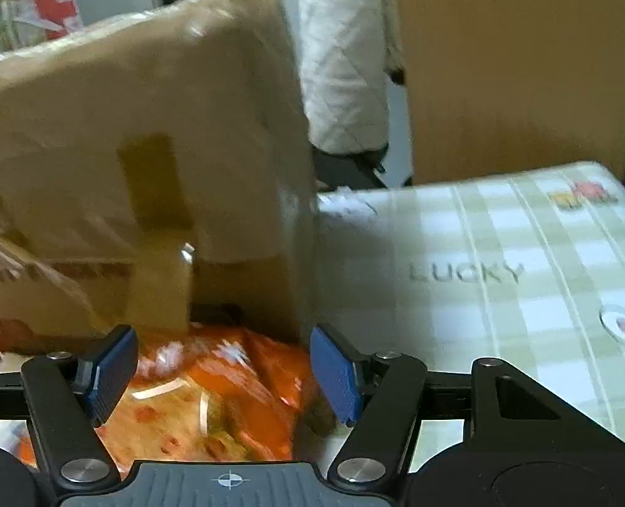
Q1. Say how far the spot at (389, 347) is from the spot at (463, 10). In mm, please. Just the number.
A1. 421

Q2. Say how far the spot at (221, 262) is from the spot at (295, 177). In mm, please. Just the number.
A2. 67

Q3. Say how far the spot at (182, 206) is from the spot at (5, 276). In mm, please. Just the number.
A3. 149

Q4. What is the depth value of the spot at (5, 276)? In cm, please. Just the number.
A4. 26.3

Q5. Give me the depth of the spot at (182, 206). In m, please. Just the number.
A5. 0.225

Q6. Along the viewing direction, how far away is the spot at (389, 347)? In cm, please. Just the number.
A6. 30.5

